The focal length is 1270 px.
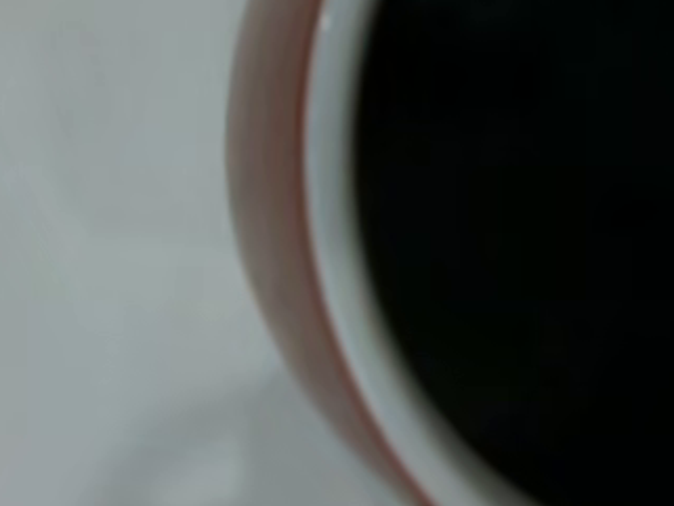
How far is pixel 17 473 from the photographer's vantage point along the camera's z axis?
18.8 cm

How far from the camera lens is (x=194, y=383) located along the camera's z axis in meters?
0.19

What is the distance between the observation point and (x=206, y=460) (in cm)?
19.0

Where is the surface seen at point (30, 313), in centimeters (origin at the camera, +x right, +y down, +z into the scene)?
(-4.5, 0.9, 18.6)

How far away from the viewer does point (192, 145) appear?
0.608 ft

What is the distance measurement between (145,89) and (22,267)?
32mm

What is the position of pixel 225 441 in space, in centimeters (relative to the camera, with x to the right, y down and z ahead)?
(-1.7, 2.8, 18.9)

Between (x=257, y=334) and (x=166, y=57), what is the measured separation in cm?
4.3

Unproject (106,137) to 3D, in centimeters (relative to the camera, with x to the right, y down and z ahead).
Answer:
(-3.4, -1.7, 18.4)

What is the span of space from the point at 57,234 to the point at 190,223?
0.02m

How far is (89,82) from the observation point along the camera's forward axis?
0.602 ft

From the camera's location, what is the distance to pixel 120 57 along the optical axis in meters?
0.18

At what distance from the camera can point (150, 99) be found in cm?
18.4

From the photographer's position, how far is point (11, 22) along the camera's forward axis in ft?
0.60

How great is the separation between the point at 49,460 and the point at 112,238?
35 mm

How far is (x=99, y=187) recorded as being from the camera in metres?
0.18

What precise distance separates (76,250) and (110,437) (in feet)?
0.09

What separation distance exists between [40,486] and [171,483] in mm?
20
